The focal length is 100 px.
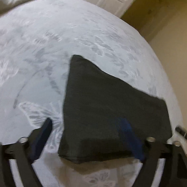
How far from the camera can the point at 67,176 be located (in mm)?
126

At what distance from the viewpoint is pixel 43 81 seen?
0.191m

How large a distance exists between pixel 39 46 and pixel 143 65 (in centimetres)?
51.7

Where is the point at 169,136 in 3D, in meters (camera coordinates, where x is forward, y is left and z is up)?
(0.310, -0.322, -0.177)

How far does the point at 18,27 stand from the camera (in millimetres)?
229

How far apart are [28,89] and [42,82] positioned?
0.033 metres

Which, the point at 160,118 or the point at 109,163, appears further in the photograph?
the point at 160,118

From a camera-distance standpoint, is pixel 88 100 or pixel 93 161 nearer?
pixel 93 161

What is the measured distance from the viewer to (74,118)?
181 mm

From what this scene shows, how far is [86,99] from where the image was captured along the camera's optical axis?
0.700 ft

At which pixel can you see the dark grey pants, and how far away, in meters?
(108, 106), 0.231 meters

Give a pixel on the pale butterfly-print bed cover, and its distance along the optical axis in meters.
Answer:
(20,67), 0.178 meters

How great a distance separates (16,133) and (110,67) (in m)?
0.313

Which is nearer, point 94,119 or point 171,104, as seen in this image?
point 94,119

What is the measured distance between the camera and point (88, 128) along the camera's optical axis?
0.180 m

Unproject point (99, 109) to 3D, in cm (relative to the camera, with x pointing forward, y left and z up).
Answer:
(21.4, -1.2, -3.3)

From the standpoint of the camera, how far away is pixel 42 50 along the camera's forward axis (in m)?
0.231

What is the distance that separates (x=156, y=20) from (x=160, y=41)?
2.936 ft

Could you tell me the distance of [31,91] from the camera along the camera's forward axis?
0.550 feet
